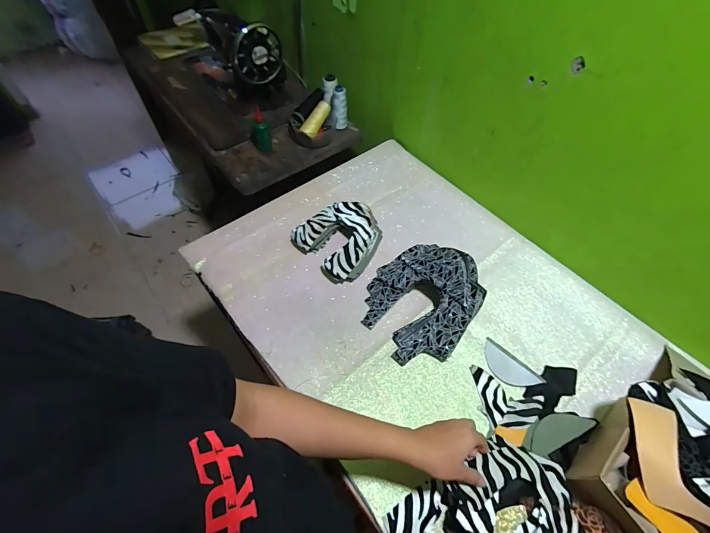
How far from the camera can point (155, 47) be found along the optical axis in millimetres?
1140

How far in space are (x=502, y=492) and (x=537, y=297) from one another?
37.0 centimetres

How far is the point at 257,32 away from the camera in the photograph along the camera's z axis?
796mm

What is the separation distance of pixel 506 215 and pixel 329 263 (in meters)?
0.429

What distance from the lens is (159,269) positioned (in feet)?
5.017

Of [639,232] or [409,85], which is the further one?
[409,85]

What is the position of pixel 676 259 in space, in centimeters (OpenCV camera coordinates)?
(53.7, -1.2, 57.2)

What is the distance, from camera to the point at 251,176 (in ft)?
2.822

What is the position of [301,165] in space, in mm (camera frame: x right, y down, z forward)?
(-143, -271, 922)

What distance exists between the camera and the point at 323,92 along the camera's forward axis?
93.7 cm

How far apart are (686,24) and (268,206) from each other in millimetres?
732

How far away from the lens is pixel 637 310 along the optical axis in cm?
65.6

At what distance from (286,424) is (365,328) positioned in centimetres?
28.9

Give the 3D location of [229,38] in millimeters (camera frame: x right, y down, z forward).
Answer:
(-349, -634, 955)

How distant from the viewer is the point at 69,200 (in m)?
1.706

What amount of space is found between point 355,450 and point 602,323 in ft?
1.801

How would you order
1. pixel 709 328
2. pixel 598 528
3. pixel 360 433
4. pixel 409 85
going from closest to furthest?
pixel 360 433 < pixel 598 528 < pixel 709 328 < pixel 409 85

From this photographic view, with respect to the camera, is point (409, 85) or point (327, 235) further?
point (409, 85)

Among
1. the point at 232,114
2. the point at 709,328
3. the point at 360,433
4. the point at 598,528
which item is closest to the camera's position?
the point at 360,433

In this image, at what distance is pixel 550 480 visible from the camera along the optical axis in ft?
1.535

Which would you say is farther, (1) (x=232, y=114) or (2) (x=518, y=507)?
(1) (x=232, y=114)

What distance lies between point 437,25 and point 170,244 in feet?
4.663

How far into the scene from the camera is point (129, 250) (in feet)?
5.205
